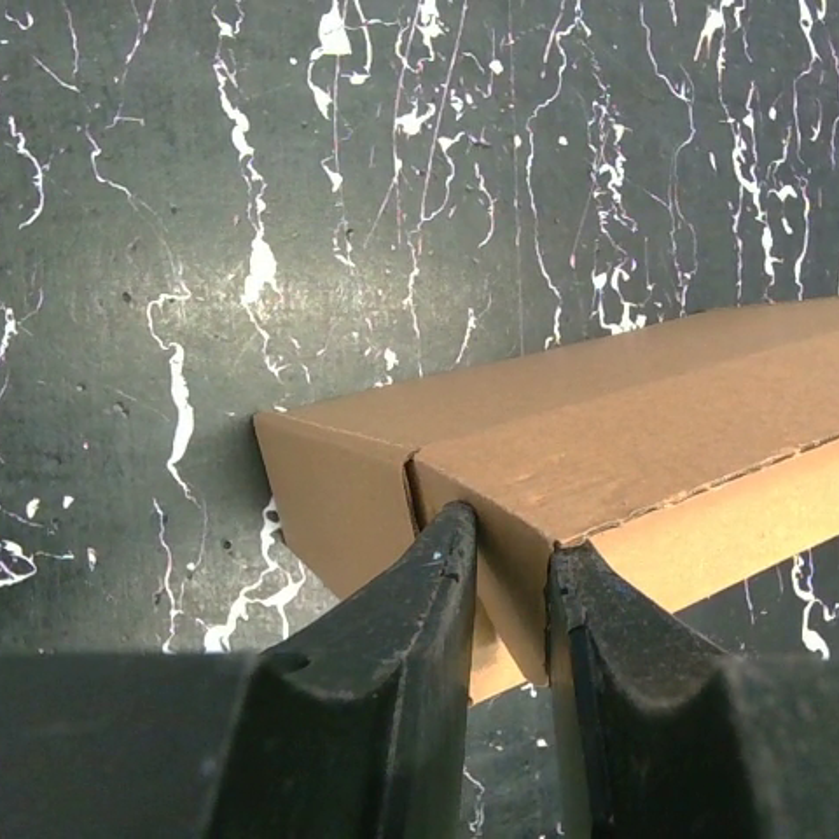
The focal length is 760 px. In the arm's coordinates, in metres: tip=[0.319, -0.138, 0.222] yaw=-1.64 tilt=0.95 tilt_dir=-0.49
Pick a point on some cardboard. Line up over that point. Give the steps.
Cardboard: at (705, 437)
Going straight down, the gripper lands at: (274, 449)
Offset right in the image ≈ 0.036 m
Offset up in the image ≈ 0.016 m
Image right, in the arm's axes = (cos(yaw), sin(yaw)) = (cos(-1.64), sin(-1.64)) = (-0.069, -0.998)
Image up, in the arm's axes = (-sin(yaw), cos(yaw)) = (0.998, -0.069)
Move = offset right × image right + offset up × image up = 0.036 × (-0.069, -0.998) + 0.016 × (0.998, -0.069) = (0.013, -0.037) m
New position = tip + move = (0.319, -0.138) + (0.013, -0.037) = (0.332, -0.175) m
Distance to move = √(0.013² + (-0.037)²) = 0.039 m
Lined up before moving (within 0.02 m)? 0.039 ≥ 0.02, so no
